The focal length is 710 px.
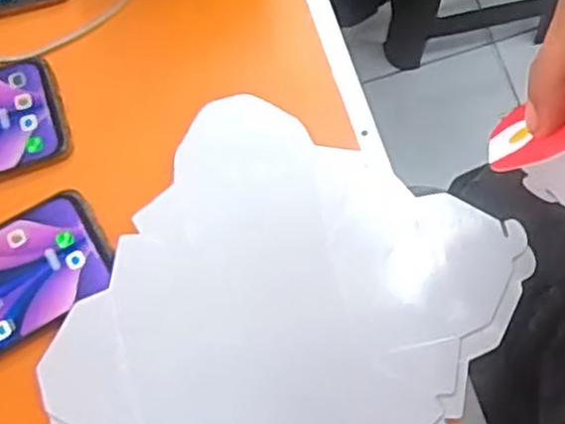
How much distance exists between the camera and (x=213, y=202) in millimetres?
509

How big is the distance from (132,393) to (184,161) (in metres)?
0.157

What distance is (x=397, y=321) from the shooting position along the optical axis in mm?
486

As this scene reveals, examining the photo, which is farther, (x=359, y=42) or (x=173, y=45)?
(x=359, y=42)

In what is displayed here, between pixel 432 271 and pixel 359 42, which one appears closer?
pixel 432 271

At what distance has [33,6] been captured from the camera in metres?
0.556

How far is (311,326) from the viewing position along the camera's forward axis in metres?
0.494

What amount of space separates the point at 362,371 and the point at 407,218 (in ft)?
0.356

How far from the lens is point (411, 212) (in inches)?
19.56

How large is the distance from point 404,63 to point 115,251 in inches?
41.77

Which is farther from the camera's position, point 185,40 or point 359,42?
point 359,42

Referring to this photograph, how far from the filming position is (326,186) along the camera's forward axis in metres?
0.507

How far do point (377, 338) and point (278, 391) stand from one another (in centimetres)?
7.5

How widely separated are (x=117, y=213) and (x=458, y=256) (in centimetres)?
23.6

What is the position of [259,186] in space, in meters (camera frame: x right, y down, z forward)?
(-0.014, -0.018, 0.509)

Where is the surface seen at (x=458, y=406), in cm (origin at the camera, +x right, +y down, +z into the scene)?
(11.7, 12.8, 46.4)

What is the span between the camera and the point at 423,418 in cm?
46.9

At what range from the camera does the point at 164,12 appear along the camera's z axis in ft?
1.764

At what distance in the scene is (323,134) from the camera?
1.677ft

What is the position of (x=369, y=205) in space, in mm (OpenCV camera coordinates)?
(63, -5, 502)
